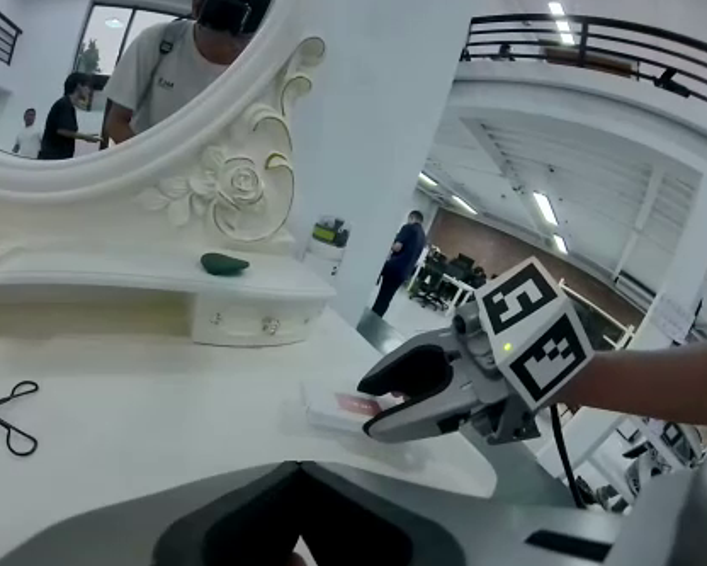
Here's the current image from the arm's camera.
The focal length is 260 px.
please estimate depth for the spot at pixel (437, 422)
[inches]
Answer:
7.3
Estimate the camera's range to the spot at pixel (308, 349). [inches]
Answer:
13.9
Range to the spot at pixel (167, 354) (inches)?
Answer:
8.9
Relative to the camera, is the spot at pixel (269, 283) nearer than the spot at pixel (279, 213)?
Answer:
yep
What is the distance between the camera and the spot at pixel (235, 356) (inches)?
Answer:
10.7
Depth estimate for the spot at pixel (257, 378), please. [inches]
Answer:
10.0
How much is the distance from the spot at pixel (308, 349) to the spot at pixel (269, 283) (inches)?
Answer:
4.7
